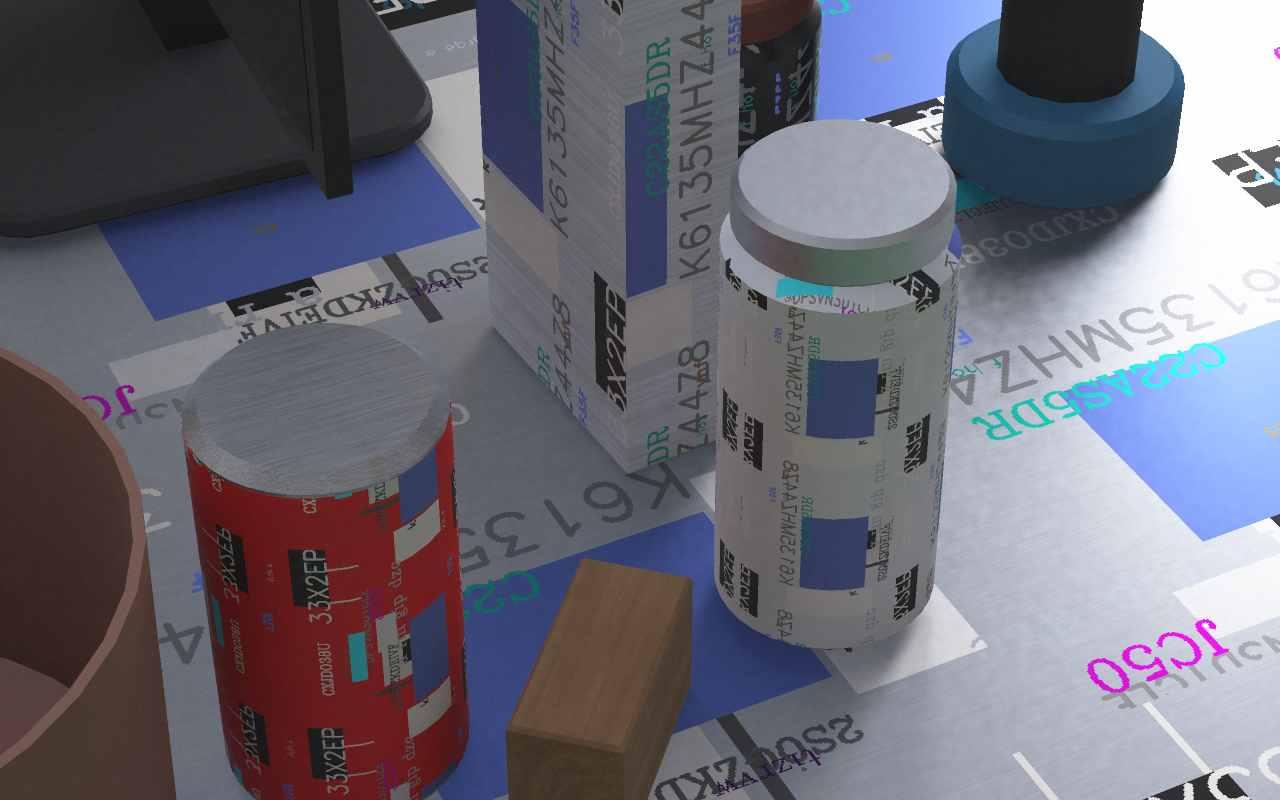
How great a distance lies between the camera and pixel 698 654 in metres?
0.797

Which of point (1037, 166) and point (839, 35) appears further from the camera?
point (839, 35)

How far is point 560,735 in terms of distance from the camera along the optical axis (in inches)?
28.14

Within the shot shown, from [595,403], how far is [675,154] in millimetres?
100

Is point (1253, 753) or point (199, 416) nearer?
point (199, 416)

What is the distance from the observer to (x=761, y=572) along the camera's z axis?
781mm

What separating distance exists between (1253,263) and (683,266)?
0.742ft

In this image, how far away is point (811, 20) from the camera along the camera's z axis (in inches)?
35.74

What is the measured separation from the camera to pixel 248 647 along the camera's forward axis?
710 millimetres

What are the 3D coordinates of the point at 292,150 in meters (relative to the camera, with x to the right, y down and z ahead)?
(-0.120, -0.086, 0.977)

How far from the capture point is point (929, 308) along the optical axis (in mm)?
726

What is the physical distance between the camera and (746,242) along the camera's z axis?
0.723 meters

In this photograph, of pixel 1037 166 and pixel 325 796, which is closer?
pixel 325 796

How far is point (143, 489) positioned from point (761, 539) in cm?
20.0

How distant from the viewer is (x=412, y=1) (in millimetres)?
1073

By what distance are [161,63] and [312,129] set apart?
0.240m

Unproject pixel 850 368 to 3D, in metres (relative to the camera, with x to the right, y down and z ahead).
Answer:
(0.054, -0.008, 0.727)
